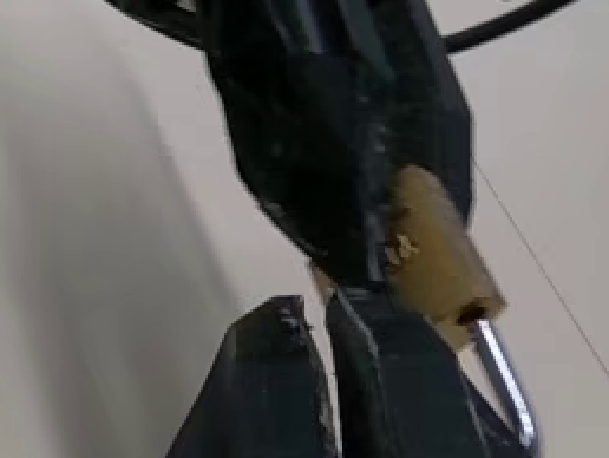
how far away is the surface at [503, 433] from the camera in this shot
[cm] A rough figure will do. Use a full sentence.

The z-distance from the camera to the surface at [503, 433] is 7 cm.

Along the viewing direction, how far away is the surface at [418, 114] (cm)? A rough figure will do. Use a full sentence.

In camera coordinates, the surface at [418, 114] has a depth of 14 cm.

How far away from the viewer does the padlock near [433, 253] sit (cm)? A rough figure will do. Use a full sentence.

The distance between the lens and the padlock near [433, 253] is 12 cm.

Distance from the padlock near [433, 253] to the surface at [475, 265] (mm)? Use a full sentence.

distance from the surface at [475, 265] to the padlock near [433, 253] is roughly 5 mm

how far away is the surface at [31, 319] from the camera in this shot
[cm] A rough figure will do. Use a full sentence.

The surface at [31, 319] lies at roughly 26 cm from the camera.

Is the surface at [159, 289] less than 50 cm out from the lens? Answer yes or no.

Yes.

